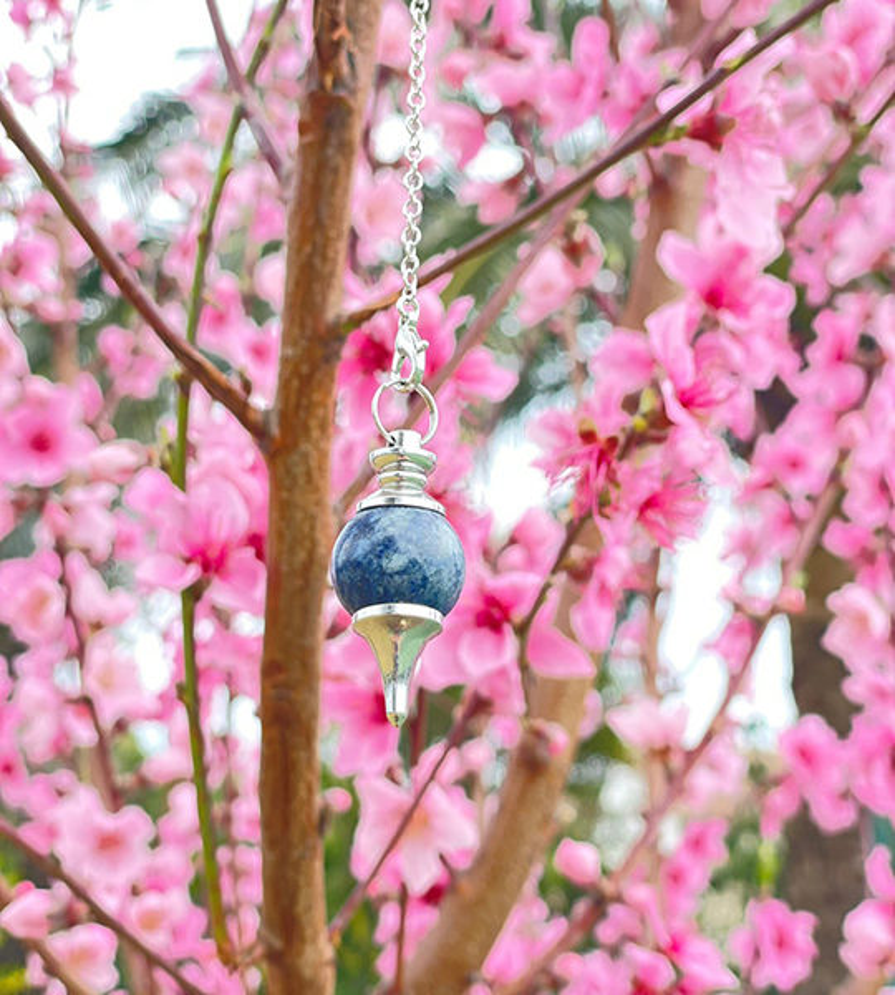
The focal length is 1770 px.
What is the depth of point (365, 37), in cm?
30.6
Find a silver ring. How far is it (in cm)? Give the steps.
Location: (406, 388)
Opposite edges: (373, 398), (436, 413)
Apparent span = sqrt((436 - 373)^2 + (413 - 398)^2) = 65 px
Physical span ≈ 1.0 cm
Distance = focal length * physical span / apparent span = 1770 * 1.0 / 65 = 27.2 cm
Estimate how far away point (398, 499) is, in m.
0.267
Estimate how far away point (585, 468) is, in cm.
31.5
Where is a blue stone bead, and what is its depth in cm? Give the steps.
Location: (398, 559)
Opposite edges: (333, 559), (463, 561)
Apparent span = sqrt((463 - 333)^2 + (561 - 559)^2) = 130 px
Physical span ≈ 1.9 cm
Distance = focal length * physical span / apparent span = 1770 * 1.9 / 130 = 25.9 cm
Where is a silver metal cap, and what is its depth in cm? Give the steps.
Location: (396, 647)
Opposite edges: (396, 727), (398, 604)
Apparent span = sqrt((398 - 396)^2 + (727 - 604)^2) = 123 px
Physical span ≈ 1.8 cm
Distance = focal length * physical span / apparent span = 1770 * 1.8 / 123 = 25.9 cm
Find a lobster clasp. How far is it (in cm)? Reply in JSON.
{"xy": [408, 357], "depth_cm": 28.3}
